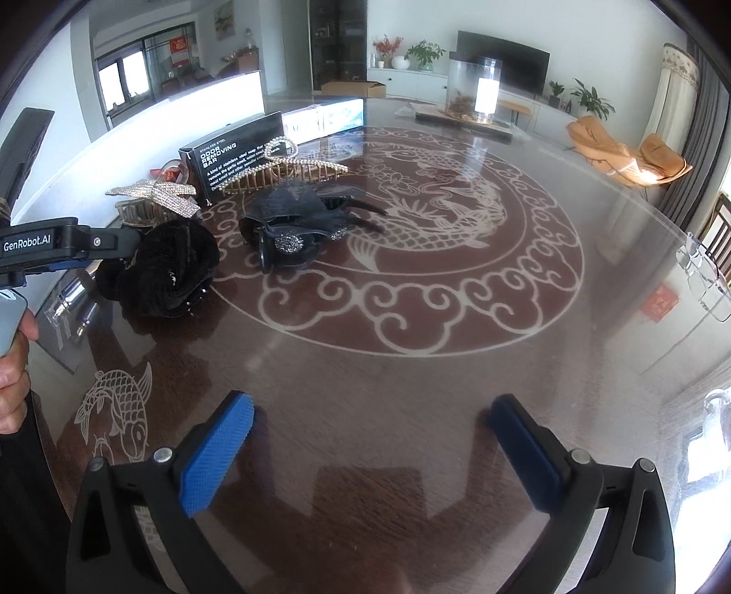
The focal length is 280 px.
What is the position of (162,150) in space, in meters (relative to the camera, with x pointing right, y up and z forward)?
(-0.269, 0.211, 0.242)

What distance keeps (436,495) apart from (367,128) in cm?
40.4

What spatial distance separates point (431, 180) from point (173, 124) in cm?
33.8

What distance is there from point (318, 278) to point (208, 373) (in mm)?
79

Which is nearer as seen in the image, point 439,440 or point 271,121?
point 439,440

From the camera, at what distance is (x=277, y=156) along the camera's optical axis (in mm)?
215

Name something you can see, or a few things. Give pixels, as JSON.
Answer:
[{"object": "glass-covered tabletop", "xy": [411, 365]}]

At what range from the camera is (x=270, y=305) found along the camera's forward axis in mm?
146

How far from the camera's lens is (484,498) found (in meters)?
0.089

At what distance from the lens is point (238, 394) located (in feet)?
0.334

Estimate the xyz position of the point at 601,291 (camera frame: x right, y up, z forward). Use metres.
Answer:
(0.172, 0.017, 0.156)

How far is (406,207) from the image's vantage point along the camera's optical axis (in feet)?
0.657

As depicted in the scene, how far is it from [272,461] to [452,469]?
73 millimetres

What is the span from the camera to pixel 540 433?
7.4cm

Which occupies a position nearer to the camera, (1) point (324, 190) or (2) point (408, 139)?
(1) point (324, 190)

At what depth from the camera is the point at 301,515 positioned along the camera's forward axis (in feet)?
0.284

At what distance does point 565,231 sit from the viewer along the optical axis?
0.642 feet
